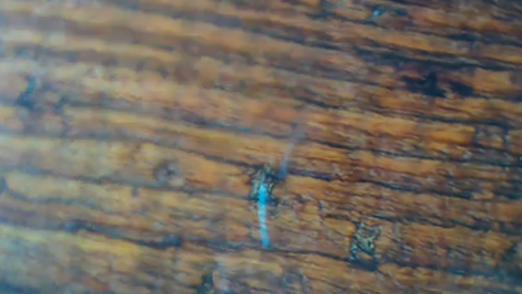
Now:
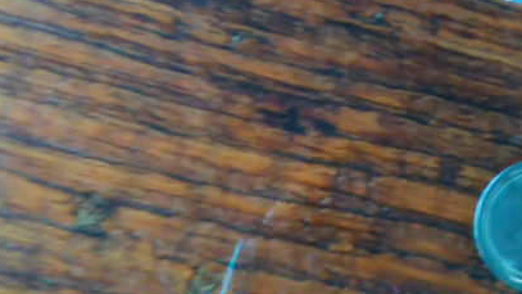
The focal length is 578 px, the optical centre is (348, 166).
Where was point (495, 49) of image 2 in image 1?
out of view
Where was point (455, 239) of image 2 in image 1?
out of view
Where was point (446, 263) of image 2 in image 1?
out of view
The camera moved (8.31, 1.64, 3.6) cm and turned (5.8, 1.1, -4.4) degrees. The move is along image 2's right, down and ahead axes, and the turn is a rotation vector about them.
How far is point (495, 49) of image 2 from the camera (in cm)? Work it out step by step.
Same point in image 1: out of view, so can't triangulate
Estimated depth ≈ 35.0 cm
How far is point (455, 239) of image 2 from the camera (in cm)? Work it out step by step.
Same point in image 1: out of view, so can't triangulate
Estimated depth ≈ 34.9 cm
